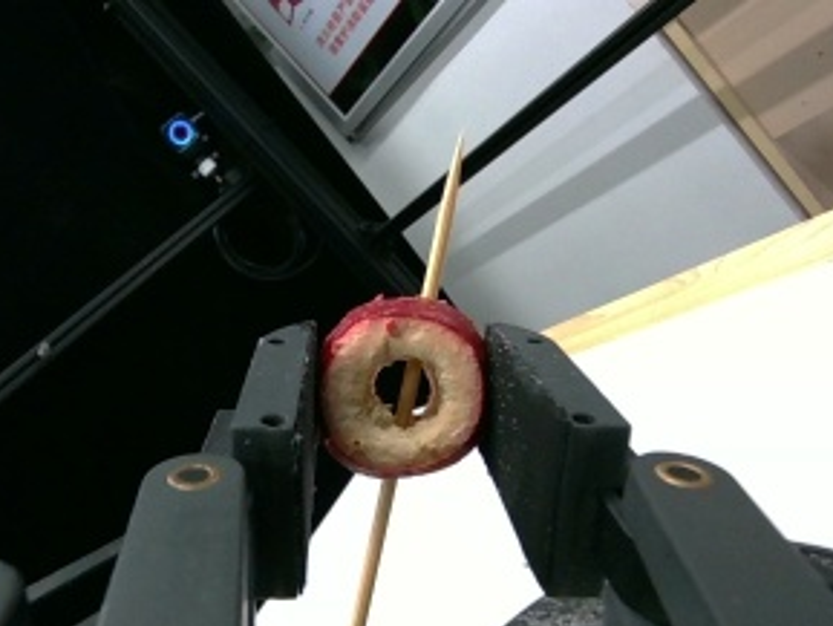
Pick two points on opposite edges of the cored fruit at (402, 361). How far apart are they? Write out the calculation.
True size ≈ 2.9 cm
Edge pixels: (402, 298), (402, 474)
Size in pixels = 474 − 298 = 176 px
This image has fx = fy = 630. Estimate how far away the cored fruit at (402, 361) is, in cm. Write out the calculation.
Distance = focal length × true size / size in pixels = 630 × 2.9 / 176 = 10.4 cm
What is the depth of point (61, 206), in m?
1.343
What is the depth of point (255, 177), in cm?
157.7
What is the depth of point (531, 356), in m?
0.093
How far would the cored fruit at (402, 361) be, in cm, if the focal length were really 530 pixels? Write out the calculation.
Distance = focal length × true size / size in pixels = 530 × 2.9 / 176 = 8.7 cm
